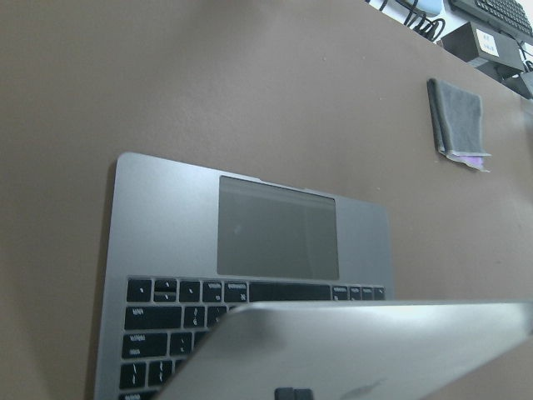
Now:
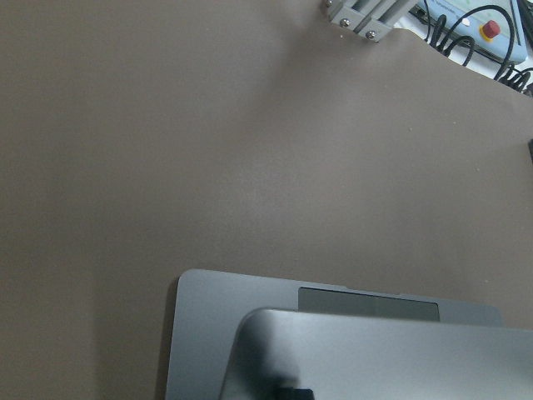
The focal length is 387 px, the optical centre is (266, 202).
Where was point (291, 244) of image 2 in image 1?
[215, 143]
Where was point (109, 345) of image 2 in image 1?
[60, 206]
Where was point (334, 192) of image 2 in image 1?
[254, 105]
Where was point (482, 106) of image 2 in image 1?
[390, 45]
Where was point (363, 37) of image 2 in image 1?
out of view
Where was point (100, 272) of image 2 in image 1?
[49, 149]
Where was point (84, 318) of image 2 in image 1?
[37, 184]
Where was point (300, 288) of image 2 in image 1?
[221, 176]
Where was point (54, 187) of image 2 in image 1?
[4, 74]
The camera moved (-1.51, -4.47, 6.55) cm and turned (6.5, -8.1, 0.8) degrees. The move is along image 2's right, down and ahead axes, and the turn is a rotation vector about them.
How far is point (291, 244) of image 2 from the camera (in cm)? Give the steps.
Match in image 1: (215, 143)
Lens distortion: small
Without the rotation = (215, 143) rotated by (-6.5, 8.1, -0.8) degrees = (270, 188)
Shift in y = 188 - 244 = -56 px
Pixels from centre = 188 - 202 = -14 px
Depth = (focal length * move down - pixels from centre * move ahead) / shift = (387 * (-4.47) - (-14) * 6.55) / (-56) = (-1729.89 - (-91.7)) / (-56) = -1638.19 / (-56) = 29.3 cm
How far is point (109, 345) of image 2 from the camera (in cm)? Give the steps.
Match in image 1: (60, 206)
Lens distortion: small
Without the rotation = (60, 206) rotated by (-6.5, 8.1, -0.8) degrees = (125, 251)
Shift in y = 251 - 345 = -94 px
Pixels from centre = 251 - 202 = 49 px
Depth = (focal length * move down - pixels from centre * move ahead) / shift = (387 * (-4.47) - 49 * 6.55) / (-94) = (-1729.89 - 320.95) / (-94) = -2050.84 / (-94) = 21.8 cm
